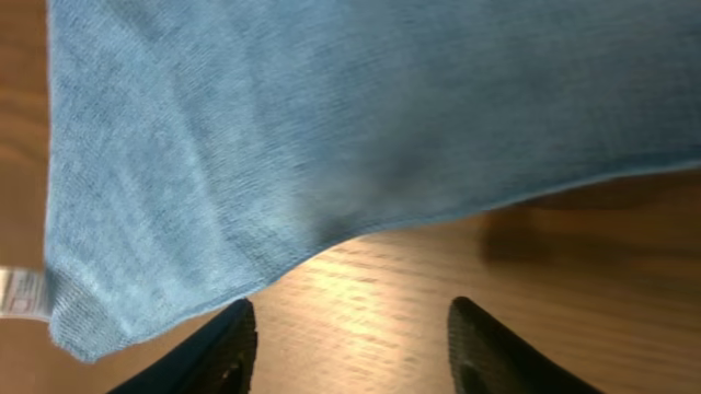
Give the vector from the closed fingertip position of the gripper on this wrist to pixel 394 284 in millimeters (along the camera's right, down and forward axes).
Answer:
(16, -5, 26)

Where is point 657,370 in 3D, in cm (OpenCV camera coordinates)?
(8.7, 4.9, 9.9)

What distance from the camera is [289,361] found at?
0.15 metres

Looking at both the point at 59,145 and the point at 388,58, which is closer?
the point at 388,58

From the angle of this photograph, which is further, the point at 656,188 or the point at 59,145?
the point at 59,145

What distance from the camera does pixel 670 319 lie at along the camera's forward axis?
0.10 meters

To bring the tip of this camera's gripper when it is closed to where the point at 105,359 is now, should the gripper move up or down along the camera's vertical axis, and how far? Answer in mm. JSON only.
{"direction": "down", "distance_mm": 57}

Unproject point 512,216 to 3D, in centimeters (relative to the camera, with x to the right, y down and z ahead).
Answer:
(4.8, 0.6, 10.2)

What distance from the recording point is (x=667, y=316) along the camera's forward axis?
3.73 inches

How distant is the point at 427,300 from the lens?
118mm

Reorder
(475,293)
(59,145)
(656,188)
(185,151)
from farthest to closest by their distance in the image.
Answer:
(59,145), (185,151), (475,293), (656,188)

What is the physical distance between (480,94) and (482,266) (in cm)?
5.1

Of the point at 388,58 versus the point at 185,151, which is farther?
the point at 185,151

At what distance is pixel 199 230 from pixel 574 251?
132mm

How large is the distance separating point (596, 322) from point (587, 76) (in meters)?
0.07

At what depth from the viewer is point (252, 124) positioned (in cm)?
12.4

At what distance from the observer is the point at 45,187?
17.5 centimetres

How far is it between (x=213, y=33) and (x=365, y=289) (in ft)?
0.34

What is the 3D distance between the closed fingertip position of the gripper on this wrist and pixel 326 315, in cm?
4.2

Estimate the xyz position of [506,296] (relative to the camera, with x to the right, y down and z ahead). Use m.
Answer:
(0.049, 0.031, 0.109)

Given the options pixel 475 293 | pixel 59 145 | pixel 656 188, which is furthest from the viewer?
pixel 59 145

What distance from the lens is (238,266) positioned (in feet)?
0.47

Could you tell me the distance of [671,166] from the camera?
86 mm

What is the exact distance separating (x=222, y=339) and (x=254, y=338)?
2.7 cm

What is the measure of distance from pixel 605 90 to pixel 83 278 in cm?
23.0

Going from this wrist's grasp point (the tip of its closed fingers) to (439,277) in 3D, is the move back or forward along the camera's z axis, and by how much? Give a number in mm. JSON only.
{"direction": "forward", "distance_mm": 20}

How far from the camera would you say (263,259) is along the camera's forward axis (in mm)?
137
